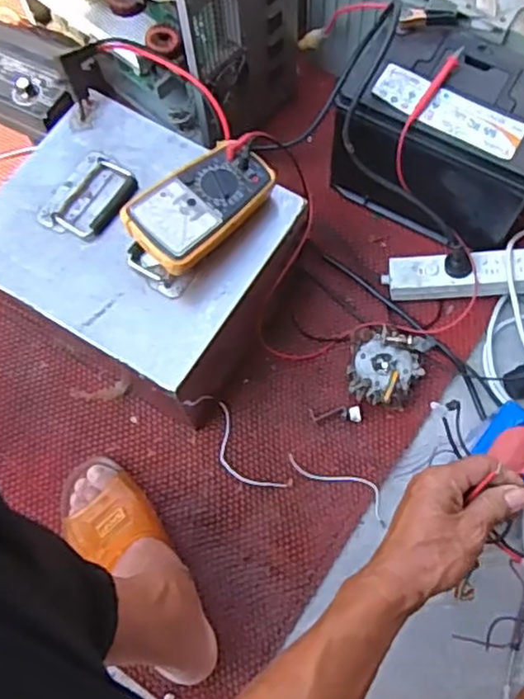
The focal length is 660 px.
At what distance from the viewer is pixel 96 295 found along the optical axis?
713 mm

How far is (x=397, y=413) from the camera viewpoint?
81.6 centimetres

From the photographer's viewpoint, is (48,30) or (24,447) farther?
(48,30)

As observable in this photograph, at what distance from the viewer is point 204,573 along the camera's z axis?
30.26 inches

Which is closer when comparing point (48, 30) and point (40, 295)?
point (40, 295)

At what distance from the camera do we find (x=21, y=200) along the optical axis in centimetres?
74.9

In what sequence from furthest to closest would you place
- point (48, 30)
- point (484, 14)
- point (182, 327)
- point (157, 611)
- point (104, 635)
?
point (48, 30) → point (484, 14) → point (182, 327) → point (157, 611) → point (104, 635)

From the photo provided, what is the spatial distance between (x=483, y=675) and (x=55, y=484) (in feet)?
1.733

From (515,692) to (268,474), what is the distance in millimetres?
355

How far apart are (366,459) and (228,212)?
1.112 ft

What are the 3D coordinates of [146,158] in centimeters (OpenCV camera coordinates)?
(-13.4, -22.3, 77.1)

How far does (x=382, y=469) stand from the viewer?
0.797 m

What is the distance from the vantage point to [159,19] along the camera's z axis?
86.8cm

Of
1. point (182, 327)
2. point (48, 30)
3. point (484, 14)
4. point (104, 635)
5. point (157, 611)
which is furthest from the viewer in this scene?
point (48, 30)

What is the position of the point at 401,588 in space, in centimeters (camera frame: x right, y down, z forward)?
(9.9, 16.8, 46.9)

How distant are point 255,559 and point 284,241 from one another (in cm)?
36.6

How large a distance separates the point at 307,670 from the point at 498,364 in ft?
1.764

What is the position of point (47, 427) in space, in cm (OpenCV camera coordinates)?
(-26.1, 9.5, 82.4)

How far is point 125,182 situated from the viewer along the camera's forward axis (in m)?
0.756

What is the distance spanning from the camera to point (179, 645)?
0.646 metres

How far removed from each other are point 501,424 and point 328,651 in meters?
0.354

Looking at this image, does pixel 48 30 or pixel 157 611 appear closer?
pixel 157 611

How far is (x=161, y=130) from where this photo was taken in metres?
0.779
